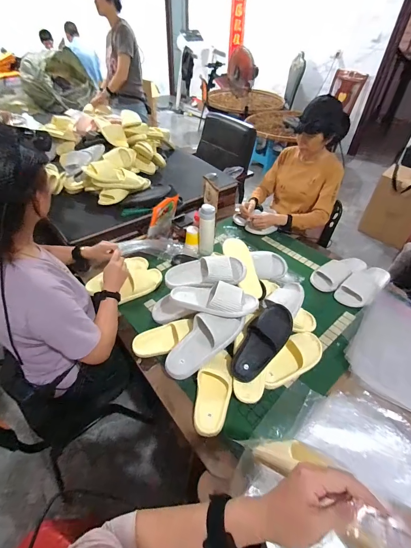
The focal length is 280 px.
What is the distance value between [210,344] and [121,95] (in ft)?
6.92

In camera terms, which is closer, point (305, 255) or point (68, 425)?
point (68, 425)

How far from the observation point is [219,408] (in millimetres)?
725

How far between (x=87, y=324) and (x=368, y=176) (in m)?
2.48

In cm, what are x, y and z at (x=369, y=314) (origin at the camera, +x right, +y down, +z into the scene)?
(53.4, 13.2, 90.2)

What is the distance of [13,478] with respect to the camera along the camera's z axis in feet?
3.51

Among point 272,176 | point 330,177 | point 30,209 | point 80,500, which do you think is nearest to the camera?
point 30,209

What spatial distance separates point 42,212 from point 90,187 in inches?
25.98

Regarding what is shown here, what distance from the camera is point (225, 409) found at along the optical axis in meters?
0.72

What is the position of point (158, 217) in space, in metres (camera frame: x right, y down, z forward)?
(-0.195, -0.234, 1.140)

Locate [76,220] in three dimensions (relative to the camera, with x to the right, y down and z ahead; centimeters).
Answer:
(-57.4, -24.0, 123.0)

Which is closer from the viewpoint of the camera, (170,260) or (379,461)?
(379,461)

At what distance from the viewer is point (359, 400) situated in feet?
2.45

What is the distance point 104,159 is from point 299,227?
0.97 m

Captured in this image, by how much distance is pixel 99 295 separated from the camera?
920 millimetres

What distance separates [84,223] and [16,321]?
0.68m

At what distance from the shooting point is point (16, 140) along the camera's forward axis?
581 mm

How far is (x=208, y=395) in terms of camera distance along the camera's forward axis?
0.74 meters

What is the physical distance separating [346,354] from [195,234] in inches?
28.80

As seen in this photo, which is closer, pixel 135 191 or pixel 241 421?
pixel 241 421

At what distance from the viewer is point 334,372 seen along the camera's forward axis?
778mm

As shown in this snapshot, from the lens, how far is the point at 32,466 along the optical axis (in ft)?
3.58

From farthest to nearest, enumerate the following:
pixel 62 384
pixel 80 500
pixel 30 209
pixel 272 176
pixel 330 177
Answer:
1. pixel 272 176
2. pixel 330 177
3. pixel 80 500
4. pixel 62 384
5. pixel 30 209
